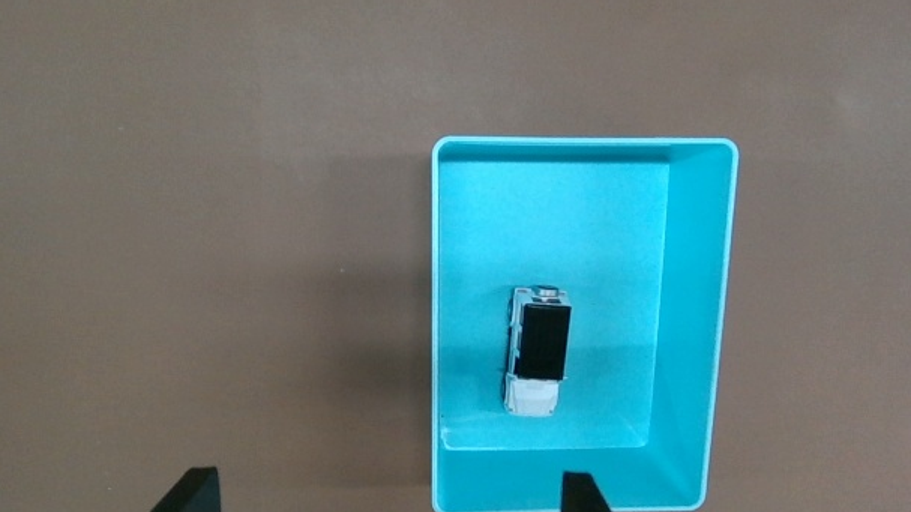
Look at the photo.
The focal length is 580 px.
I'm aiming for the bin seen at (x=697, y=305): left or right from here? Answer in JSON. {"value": "right"}
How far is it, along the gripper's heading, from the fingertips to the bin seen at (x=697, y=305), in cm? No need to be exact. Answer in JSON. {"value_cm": 34}
